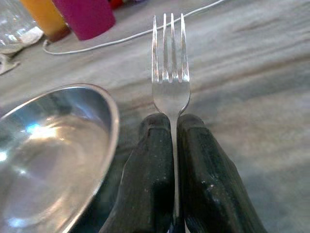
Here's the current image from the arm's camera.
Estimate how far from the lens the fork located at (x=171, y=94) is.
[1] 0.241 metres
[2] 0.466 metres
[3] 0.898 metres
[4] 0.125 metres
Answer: 4
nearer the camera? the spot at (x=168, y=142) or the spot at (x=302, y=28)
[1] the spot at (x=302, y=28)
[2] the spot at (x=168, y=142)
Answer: 2
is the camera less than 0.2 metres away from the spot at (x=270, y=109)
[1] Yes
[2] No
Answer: 1
